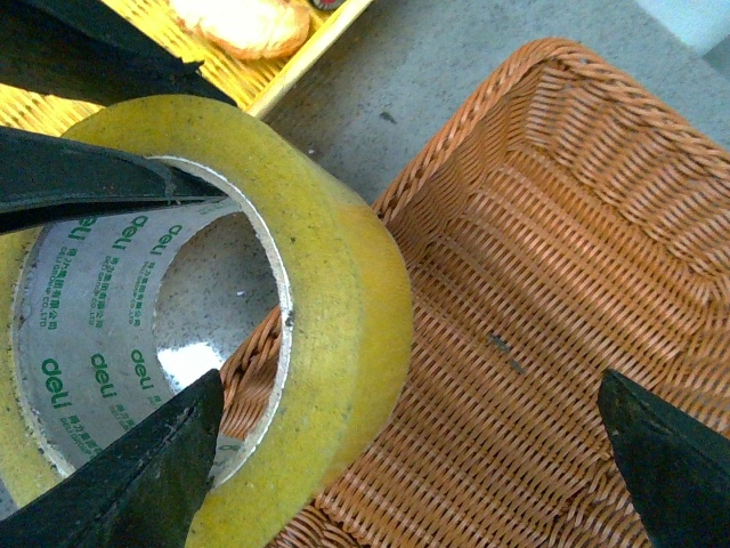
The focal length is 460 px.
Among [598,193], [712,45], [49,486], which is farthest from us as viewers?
[712,45]

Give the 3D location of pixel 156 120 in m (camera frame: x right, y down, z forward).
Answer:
(-0.050, -0.038, 0.108)

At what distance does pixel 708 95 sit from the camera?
0.349 meters

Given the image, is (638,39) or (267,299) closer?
(267,299)

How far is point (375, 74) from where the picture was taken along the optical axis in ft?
1.082

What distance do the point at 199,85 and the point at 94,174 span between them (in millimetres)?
47

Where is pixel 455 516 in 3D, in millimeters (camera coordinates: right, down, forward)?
(54, 141, 269)

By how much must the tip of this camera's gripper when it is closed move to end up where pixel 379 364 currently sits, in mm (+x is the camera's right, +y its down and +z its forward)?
(-5, -3, 2)

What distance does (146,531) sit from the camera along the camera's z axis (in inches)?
2.78

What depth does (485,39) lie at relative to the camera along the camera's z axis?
0.342 m

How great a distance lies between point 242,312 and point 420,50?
0.755 ft

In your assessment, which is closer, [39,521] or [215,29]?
[39,521]

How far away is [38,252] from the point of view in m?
0.120

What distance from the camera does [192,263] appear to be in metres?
0.297

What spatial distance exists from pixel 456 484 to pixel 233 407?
144 mm

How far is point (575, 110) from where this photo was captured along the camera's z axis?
284 mm

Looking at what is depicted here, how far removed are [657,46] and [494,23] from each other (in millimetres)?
132

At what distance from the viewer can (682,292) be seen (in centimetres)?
30.0

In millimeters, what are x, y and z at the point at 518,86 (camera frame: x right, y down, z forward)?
(91, -115, 268)

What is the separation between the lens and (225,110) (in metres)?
0.103

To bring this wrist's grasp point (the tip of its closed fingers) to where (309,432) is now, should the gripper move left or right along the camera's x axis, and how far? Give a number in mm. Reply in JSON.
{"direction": "left", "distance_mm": 19}

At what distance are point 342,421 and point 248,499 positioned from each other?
2.5 centimetres

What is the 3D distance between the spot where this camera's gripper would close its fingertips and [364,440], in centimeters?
2.0

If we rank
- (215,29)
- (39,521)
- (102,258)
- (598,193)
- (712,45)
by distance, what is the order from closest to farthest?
1. (39,521)
2. (102,258)
3. (215,29)
4. (598,193)
5. (712,45)

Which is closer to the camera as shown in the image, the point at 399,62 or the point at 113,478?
the point at 113,478

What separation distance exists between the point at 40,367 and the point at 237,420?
11.5cm

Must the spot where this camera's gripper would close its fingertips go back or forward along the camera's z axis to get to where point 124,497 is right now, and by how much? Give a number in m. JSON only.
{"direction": "back", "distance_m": 0.036}
